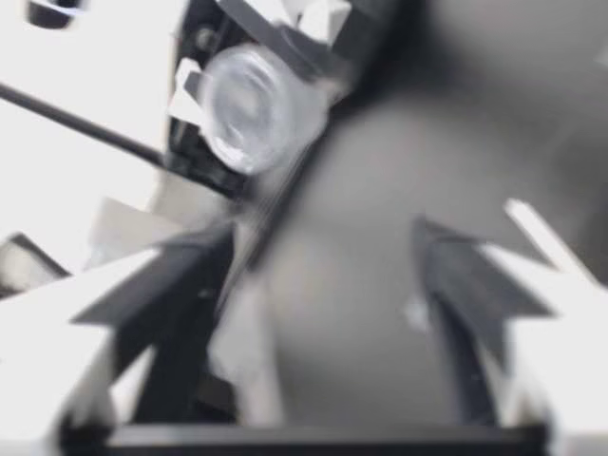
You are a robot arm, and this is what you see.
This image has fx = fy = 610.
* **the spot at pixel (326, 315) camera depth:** 56.7 centimeters.
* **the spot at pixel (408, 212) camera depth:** 50.2 centimeters.
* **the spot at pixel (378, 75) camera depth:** 66.6 centimeters.
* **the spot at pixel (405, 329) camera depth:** 44.5 centimeters.
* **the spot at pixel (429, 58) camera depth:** 57.4 centimeters.
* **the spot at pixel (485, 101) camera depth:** 46.3 centimeters.
